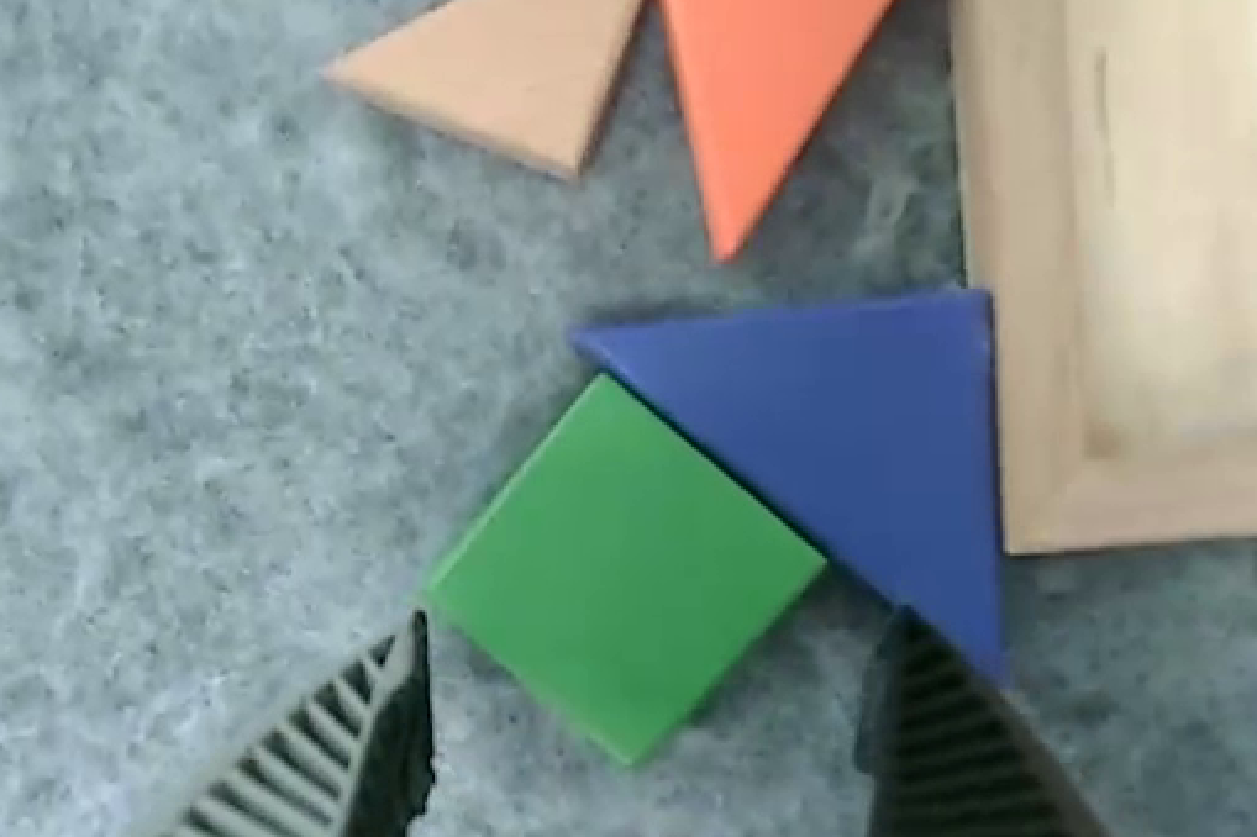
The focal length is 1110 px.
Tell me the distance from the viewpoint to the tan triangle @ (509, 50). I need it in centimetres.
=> 13.3
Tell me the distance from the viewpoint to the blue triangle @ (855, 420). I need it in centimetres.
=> 13.2
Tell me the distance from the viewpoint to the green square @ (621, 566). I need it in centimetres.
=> 13.5
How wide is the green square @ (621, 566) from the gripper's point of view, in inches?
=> 1.4
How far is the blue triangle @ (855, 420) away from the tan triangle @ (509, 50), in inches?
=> 2.4
